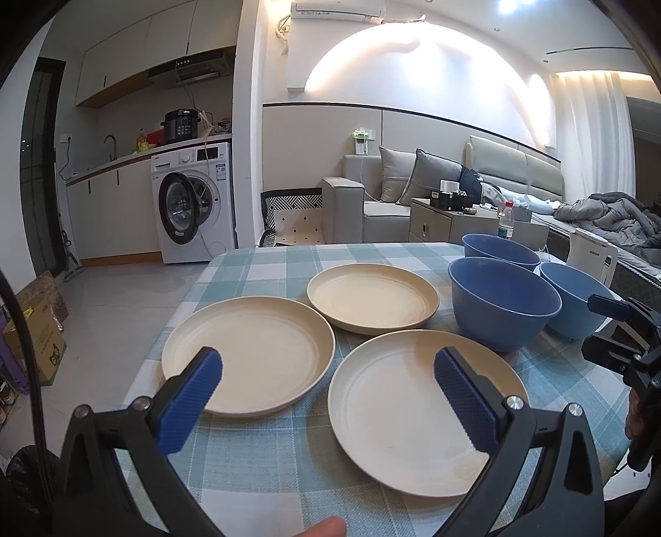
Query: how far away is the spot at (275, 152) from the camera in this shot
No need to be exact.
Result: Approximately 1.98 m.
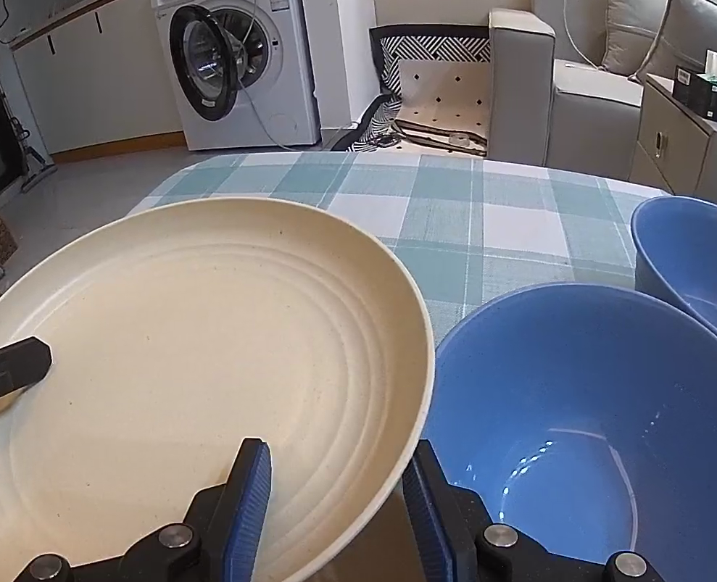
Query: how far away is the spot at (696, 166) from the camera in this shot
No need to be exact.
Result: Approximately 0.63 m.
